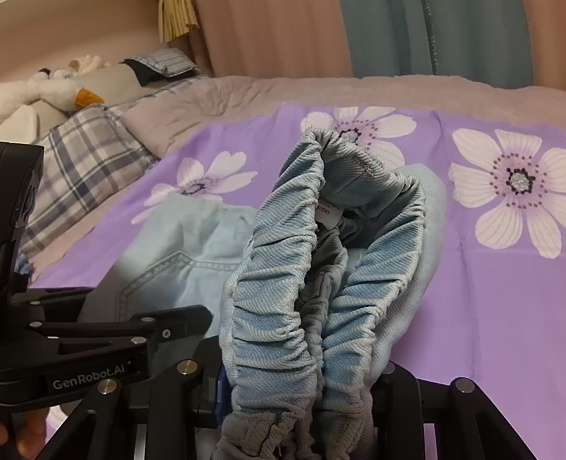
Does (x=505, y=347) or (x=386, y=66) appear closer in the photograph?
(x=505, y=347)

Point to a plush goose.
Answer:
(4, 109)

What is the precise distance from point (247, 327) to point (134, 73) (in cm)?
130.8

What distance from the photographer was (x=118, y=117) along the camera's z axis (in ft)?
2.477

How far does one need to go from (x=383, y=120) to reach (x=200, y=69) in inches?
48.88

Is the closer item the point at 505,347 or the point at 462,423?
the point at 462,423

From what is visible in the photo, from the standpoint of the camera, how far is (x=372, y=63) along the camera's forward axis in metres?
1.014

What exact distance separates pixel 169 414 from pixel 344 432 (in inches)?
2.03

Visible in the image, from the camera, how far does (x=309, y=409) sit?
6.8 cm

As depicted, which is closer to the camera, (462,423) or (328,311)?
(462,423)

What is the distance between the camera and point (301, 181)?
3.25 inches

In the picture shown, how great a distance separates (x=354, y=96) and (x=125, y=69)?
0.967 m

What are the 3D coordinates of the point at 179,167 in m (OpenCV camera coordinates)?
(-0.220, -0.135, 0.553)

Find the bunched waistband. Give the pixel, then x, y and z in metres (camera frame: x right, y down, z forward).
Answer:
(281, 278), at (0.000, 0.013, 0.077)

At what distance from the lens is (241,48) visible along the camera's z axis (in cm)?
120.1

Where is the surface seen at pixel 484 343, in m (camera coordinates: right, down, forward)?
(0.158, 0.086, 0.160)

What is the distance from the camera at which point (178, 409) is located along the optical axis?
0.205 feet

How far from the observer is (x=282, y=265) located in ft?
0.255

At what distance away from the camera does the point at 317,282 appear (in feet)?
0.311
